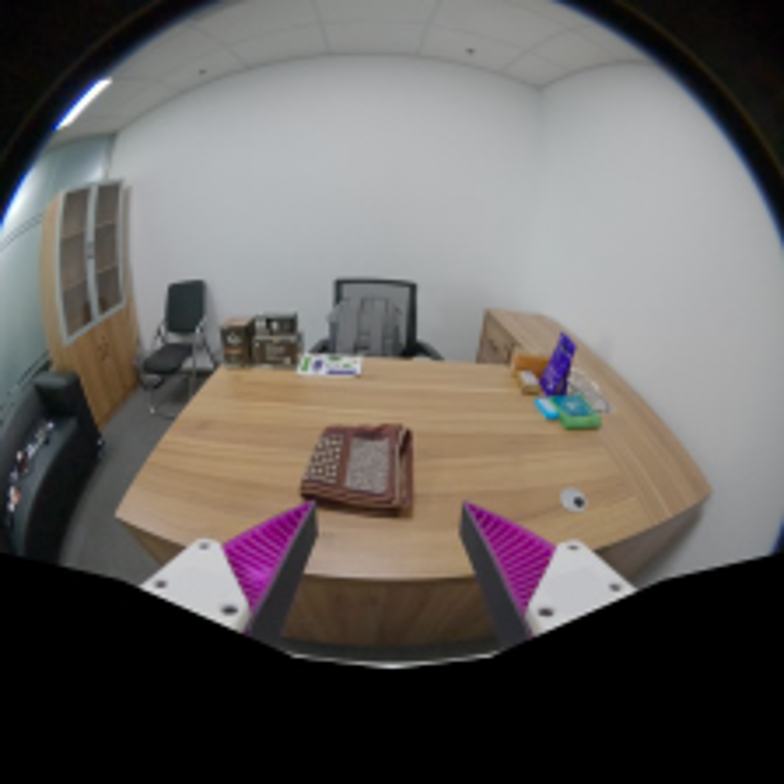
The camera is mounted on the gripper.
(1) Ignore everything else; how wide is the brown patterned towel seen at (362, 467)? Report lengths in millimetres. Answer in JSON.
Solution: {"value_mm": 190}
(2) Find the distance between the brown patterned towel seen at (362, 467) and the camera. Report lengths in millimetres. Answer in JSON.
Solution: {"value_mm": 540}
